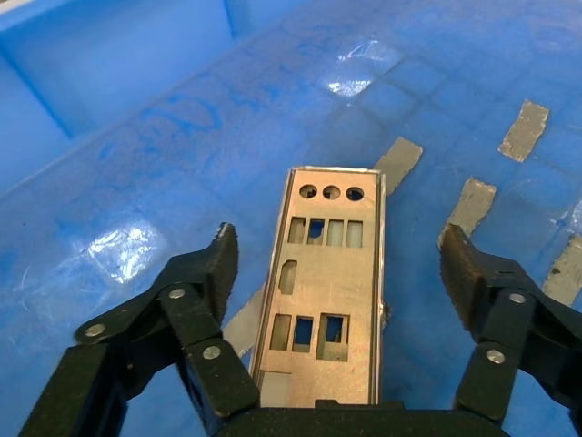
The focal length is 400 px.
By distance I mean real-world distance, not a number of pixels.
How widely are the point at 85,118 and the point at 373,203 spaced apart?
6.90 inches

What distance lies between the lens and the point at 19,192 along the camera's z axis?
22.9 cm

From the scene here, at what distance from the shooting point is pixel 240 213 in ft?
0.67

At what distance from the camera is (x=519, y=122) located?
0.22 m

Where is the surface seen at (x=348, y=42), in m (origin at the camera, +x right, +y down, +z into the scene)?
(0.041, -0.123, 0.274)

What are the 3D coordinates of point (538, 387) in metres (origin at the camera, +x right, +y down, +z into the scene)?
(0.094, 0.064, 0.141)

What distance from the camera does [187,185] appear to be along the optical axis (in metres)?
0.22

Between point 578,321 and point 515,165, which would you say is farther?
point 515,165

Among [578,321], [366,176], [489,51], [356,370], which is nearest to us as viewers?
[578,321]

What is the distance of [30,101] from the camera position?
21.6 cm

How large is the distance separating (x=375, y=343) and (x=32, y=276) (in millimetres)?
164

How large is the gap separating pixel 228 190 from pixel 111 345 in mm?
122

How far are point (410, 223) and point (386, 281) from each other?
0.110ft

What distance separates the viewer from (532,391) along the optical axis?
14.1cm

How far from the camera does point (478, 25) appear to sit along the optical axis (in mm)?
272

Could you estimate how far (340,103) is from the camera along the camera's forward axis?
0.790ft

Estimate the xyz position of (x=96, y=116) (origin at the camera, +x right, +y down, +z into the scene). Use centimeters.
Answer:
(-11.4, -6.0, 24.3)

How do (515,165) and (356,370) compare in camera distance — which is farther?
(515,165)

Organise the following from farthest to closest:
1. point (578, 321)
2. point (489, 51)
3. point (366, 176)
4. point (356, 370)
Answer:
point (489, 51) → point (366, 176) → point (356, 370) → point (578, 321)

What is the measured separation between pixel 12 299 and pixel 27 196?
6.3 cm

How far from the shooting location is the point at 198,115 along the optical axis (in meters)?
0.25

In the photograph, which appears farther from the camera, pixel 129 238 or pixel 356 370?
pixel 129 238

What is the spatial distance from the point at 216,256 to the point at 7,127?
0.16 metres
